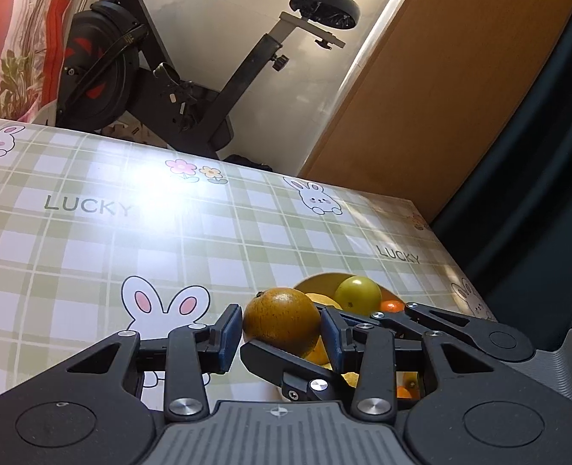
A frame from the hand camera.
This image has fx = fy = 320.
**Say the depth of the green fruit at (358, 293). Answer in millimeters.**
About 276 millimeters.

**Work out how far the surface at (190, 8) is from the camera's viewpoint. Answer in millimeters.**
That's 982 millimeters.

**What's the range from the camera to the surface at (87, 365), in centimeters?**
Around 7.2 centimeters.

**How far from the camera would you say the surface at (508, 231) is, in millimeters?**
Roughly 522 millimeters.

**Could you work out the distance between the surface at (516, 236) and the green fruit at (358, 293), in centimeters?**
44.8 centimeters or so.

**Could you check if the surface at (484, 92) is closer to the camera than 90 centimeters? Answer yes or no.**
yes

